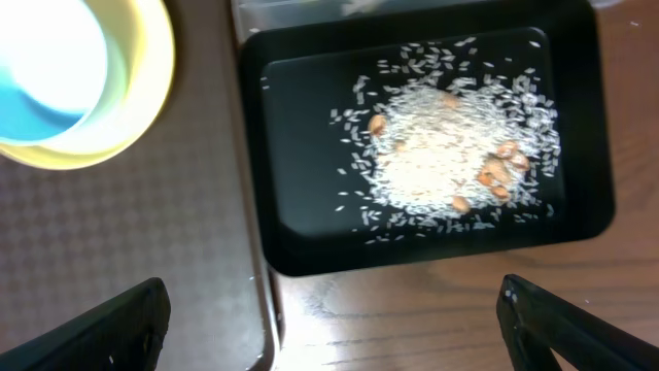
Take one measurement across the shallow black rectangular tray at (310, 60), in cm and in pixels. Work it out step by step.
Actual size ≈ 27.7 cm
Opposite edges: (251, 158), (604, 110)
Apparent size = √((604 − 251)² + (158 − 110)²) = 356 px
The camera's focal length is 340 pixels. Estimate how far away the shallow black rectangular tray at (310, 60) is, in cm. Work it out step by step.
Depth = focal length × actual size / apparent size = 340 × 27.7 / 356 = 26.5 cm
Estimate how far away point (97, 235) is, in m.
0.294
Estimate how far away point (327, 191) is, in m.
0.290
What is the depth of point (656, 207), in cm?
29.1
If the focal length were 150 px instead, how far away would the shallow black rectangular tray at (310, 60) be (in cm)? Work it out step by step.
Depth = focal length × actual size / apparent size = 150 × 27.7 / 356 = 11.7 cm
